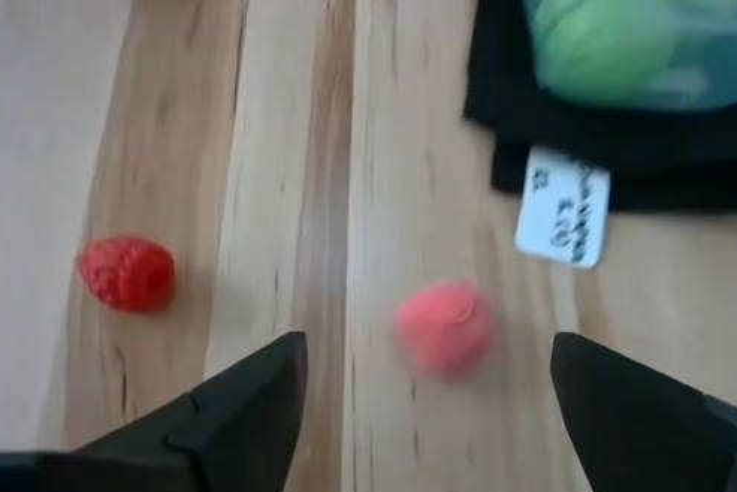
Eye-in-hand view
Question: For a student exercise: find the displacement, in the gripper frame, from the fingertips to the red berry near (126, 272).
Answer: Left 8.8 cm, then up 0.8 cm, then forward 3.4 cm

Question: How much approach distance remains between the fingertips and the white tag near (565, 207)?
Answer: ~9.7 cm

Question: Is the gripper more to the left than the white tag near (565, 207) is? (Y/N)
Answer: Y

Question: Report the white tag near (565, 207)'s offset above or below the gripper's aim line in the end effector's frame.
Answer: Up 1.4 cm

